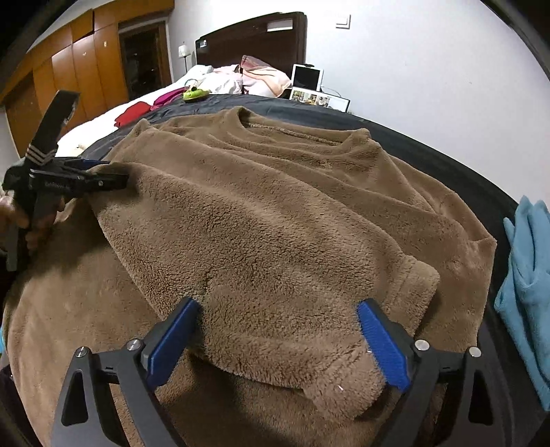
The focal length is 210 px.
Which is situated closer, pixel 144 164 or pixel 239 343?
pixel 239 343

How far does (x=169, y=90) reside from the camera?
116.9 centimetres

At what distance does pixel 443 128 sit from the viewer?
0.565 m

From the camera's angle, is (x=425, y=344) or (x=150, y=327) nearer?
(x=425, y=344)

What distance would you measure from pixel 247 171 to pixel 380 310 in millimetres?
132

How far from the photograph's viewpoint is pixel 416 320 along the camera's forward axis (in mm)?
86

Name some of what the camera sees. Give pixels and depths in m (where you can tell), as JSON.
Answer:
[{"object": "red garment", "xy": [132, 112], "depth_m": 0.889}, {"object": "sleeve", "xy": [275, 248], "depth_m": 0.114}, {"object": "folded blue cloth", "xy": [526, 275]}]

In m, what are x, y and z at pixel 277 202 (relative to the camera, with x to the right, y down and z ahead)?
(-0.001, -0.026, 0.134)

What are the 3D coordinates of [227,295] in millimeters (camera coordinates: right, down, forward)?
(-26, 26, 104)

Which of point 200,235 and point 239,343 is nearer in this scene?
point 239,343

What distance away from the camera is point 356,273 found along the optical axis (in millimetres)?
105

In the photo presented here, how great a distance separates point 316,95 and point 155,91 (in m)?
1.562

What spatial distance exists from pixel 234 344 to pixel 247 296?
0.98 inches

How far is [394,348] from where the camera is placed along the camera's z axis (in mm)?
65

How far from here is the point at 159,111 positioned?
43.8cm

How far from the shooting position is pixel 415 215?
0.151 metres

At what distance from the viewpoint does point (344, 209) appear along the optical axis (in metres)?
0.130

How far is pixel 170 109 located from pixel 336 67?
0.867 meters
